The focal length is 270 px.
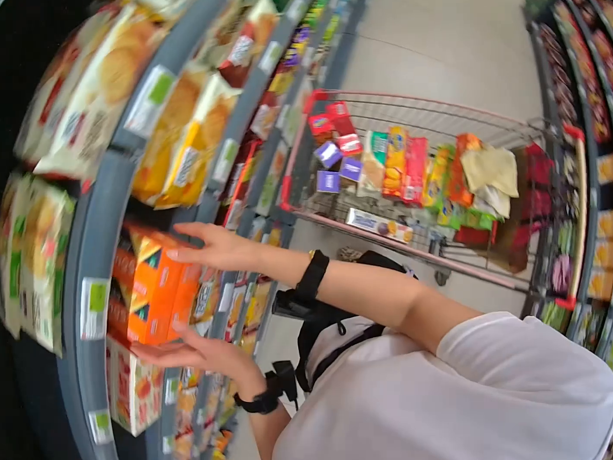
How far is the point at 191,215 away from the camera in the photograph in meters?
0.469

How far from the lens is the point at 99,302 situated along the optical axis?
236 mm

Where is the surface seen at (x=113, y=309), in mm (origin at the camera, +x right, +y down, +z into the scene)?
(-315, 130, 337)

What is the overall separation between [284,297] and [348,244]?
924mm

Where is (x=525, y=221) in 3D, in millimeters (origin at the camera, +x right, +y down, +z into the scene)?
(611, -21, 558)

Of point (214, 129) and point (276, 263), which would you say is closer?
point (276, 263)

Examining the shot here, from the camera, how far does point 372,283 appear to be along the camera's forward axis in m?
0.310

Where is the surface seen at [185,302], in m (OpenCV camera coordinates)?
(-0.208, 0.125, 0.414)

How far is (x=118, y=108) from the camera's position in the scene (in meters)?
0.209

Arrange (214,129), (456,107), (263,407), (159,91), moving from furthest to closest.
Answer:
1. (456,107)
2. (214,129)
3. (263,407)
4. (159,91)

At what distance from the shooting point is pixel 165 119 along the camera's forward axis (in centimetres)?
33.7

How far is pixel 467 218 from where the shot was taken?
675mm

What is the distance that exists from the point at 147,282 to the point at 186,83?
0.311 m

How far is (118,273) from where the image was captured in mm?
339

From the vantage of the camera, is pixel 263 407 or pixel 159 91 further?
pixel 263 407

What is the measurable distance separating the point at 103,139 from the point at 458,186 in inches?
29.69

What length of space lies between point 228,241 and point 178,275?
0.407 feet

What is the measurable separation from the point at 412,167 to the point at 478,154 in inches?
8.49

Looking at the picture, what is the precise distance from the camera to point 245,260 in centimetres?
32.4

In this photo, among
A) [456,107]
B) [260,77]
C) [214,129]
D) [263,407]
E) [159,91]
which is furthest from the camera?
[456,107]

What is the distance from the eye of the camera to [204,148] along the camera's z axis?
0.422 metres

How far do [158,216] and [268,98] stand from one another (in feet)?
1.344
